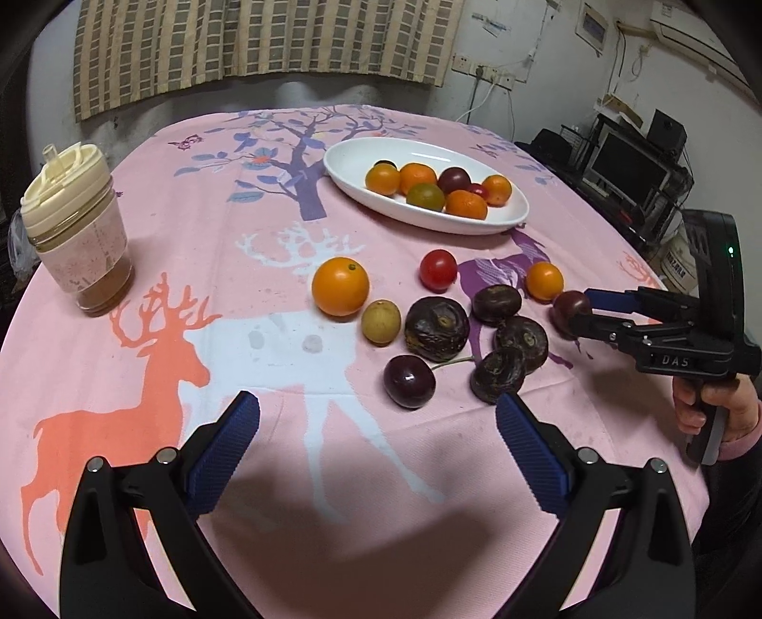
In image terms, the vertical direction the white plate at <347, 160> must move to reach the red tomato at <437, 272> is down.
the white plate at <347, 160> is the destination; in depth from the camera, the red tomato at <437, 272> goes farther
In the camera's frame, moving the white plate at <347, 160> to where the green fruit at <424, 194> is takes 8.3 centimetres right, 8.7 centimetres down and 8.4 centimetres back.
